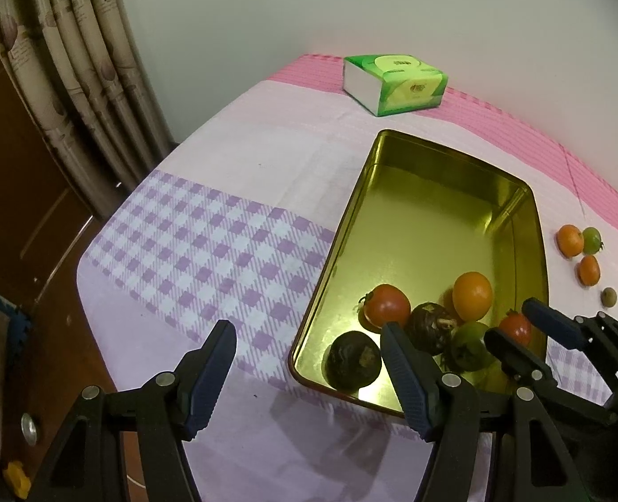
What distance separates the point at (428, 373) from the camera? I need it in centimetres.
Looks like 8cm.

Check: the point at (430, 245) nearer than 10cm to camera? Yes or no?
no

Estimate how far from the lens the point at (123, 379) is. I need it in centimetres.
It's 17cm away.

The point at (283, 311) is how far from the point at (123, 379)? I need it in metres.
Best guess: 0.15m.

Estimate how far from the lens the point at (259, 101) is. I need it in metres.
That's 0.36m.

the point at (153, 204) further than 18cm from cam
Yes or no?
yes

